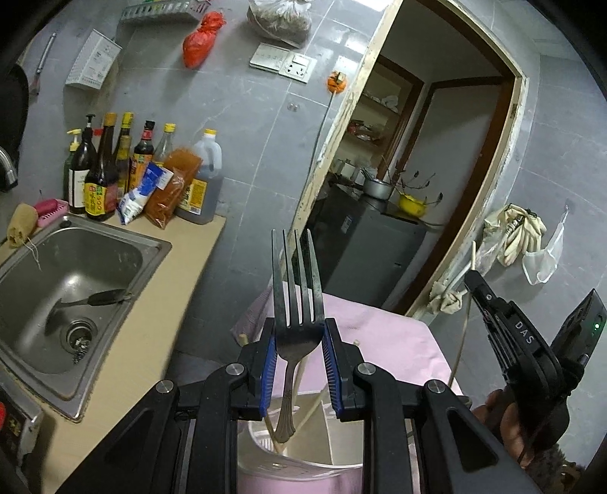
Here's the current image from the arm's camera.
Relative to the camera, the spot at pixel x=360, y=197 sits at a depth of 138.5cm.
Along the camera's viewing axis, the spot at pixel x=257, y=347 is 8.7cm out.
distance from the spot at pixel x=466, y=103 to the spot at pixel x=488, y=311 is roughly 167.9cm
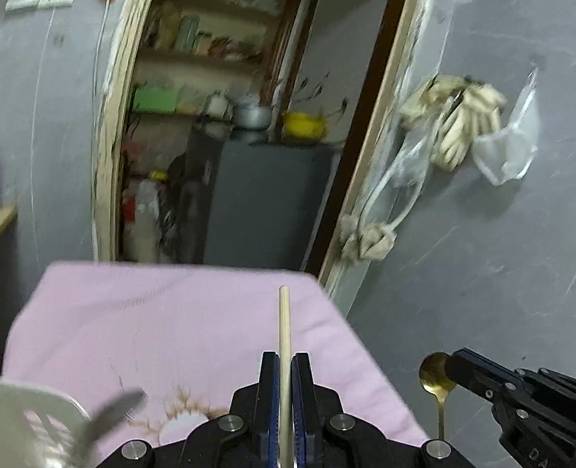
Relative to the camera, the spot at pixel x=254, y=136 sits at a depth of 132.4cm.
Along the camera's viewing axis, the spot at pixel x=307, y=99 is 155.4cm out.
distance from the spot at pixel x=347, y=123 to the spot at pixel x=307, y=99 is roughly 42.4cm
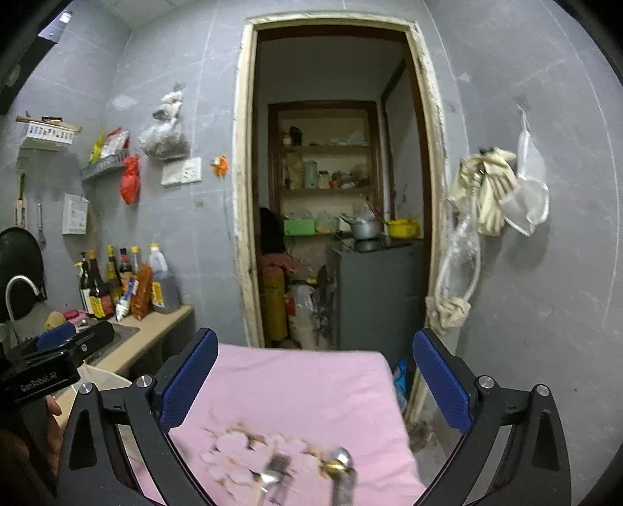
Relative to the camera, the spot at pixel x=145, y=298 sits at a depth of 68.6cm.
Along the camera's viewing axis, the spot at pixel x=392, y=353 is 128.2cm out.
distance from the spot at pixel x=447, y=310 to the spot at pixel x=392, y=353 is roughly 70.7cm
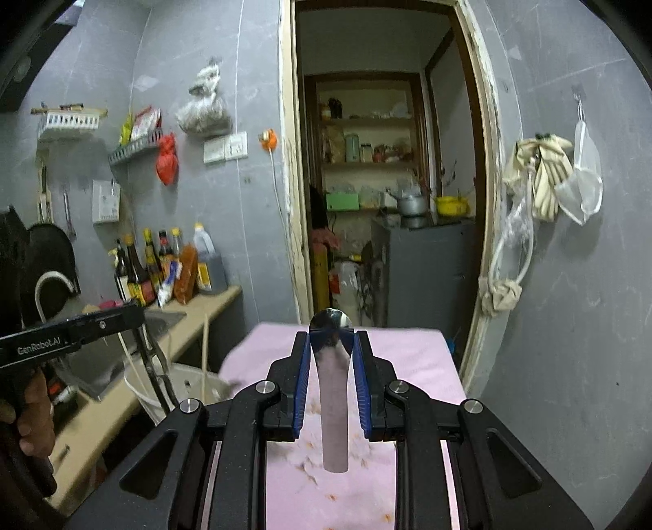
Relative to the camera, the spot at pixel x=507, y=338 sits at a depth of 80.0cm.
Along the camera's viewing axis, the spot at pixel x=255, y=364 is 46.8cm out.
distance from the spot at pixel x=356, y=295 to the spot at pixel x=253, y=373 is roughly 141.5cm
